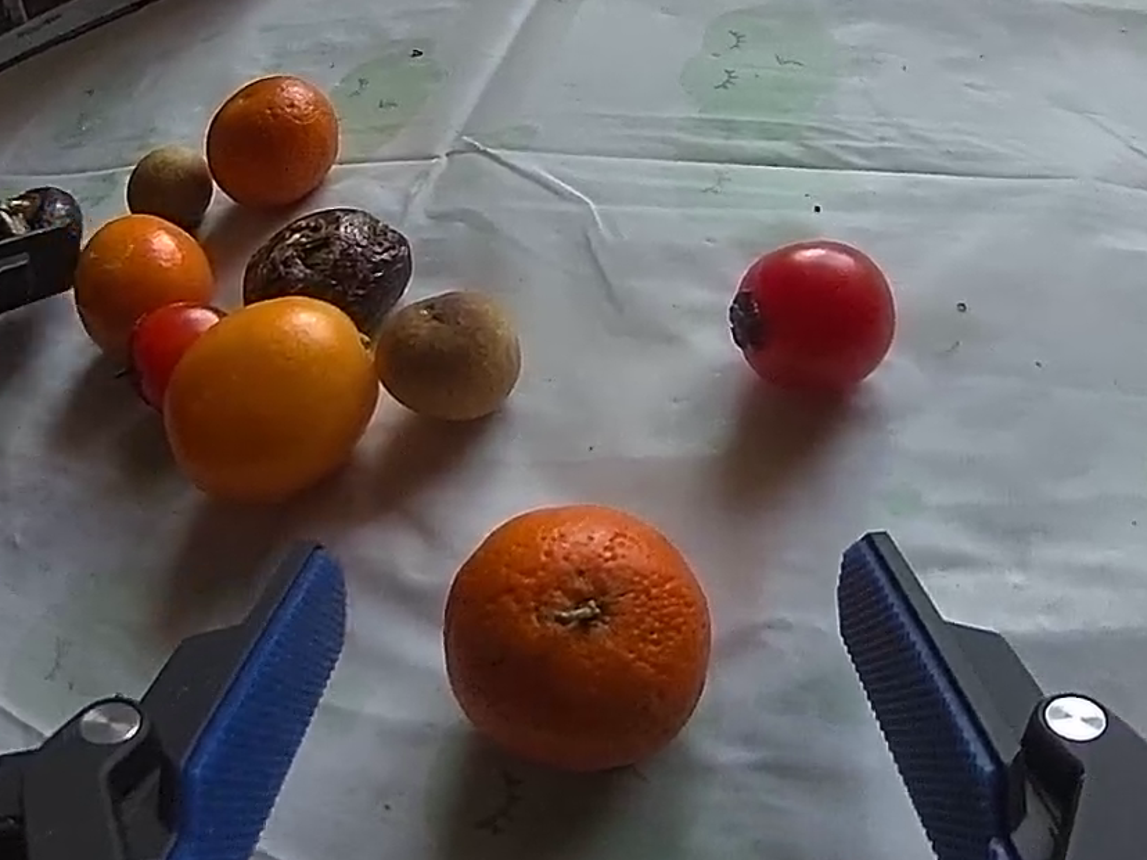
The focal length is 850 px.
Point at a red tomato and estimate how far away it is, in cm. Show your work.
Position in the image: (816, 317)
Edges: (729, 312), (896, 320)
Size in the image = √((896 − 729)² + (320 − 312)²) = 167 px
Physical size ≈ 3.0 cm
Depth = focal length × physical size ÷ size in the image = 850 × 3.0 ÷ 167 = 15.3 cm
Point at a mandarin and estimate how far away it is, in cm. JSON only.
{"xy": [576, 636], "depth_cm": 10.3}
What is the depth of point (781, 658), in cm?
12.4
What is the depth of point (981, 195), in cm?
18.2
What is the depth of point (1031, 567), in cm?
12.5
